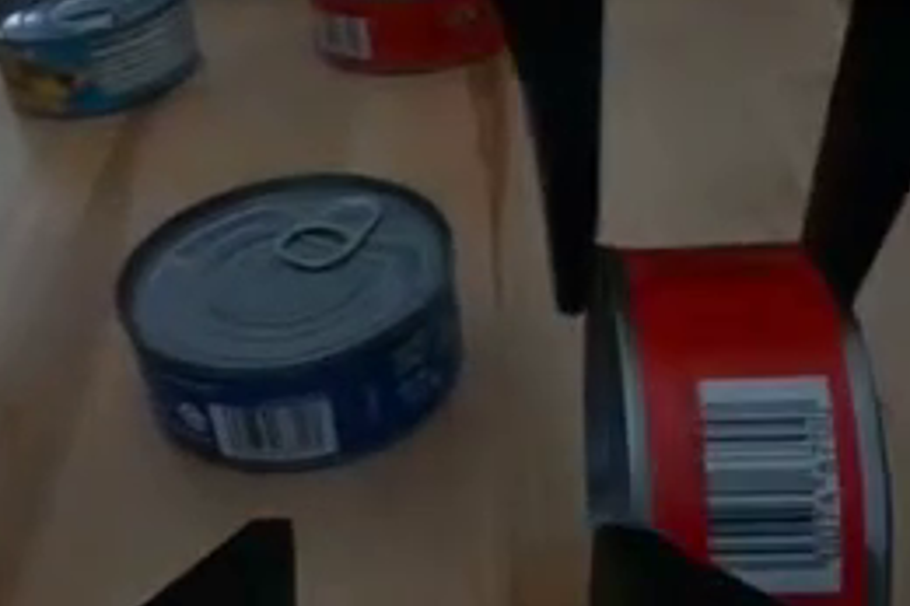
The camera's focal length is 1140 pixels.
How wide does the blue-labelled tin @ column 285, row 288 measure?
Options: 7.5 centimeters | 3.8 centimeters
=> 7.5 centimeters
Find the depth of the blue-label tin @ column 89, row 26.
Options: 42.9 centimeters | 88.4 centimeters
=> 42.9 centimeters
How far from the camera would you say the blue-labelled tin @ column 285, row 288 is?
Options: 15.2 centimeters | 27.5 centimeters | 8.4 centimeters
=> 27.5 centimeters
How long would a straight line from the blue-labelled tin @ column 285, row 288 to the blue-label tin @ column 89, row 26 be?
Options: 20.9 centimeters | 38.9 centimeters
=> 20.9 centimeters
